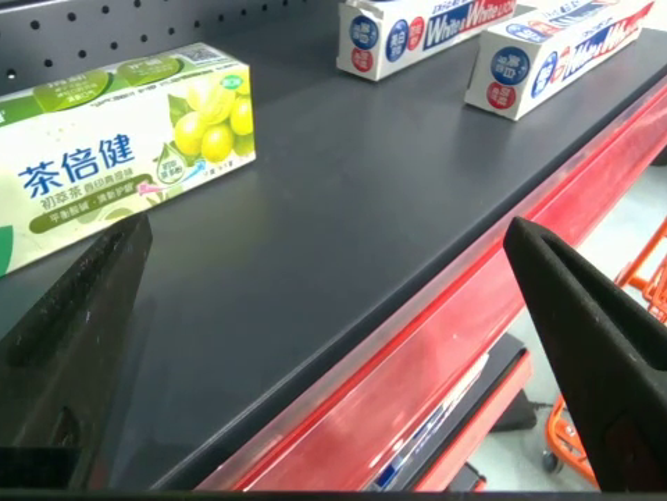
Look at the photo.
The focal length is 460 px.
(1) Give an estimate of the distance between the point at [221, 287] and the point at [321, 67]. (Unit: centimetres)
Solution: 23.8
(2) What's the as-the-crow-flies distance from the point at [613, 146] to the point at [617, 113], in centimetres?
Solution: 4.1
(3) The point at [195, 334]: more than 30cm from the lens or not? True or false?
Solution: false
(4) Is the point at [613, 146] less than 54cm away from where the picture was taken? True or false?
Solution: true
